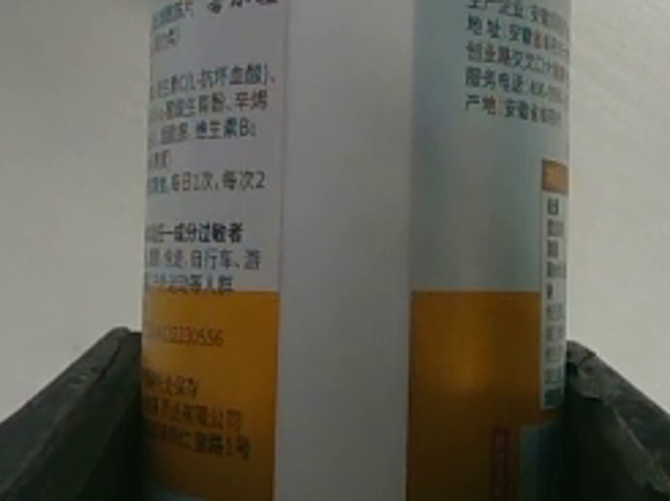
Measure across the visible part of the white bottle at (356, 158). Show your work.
True span ≈ 4.5 cm
Edge pixels: (150, 155), (564, 163)
Span in pixels = √((564 - 150)² + (163 - 155)²) = 414 px
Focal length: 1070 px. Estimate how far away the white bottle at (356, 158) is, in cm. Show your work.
Depth = focal length · true span / span in pixels = 1070 · 4.5 / 414 = 11.6 cm
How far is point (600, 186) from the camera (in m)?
0.208
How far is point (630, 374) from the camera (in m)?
0.232
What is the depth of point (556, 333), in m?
0.119
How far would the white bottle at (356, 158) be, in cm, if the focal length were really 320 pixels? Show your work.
Depth = focal length · true span / span in pixels = 320 · 4.5 / 414 = 3.5 cm
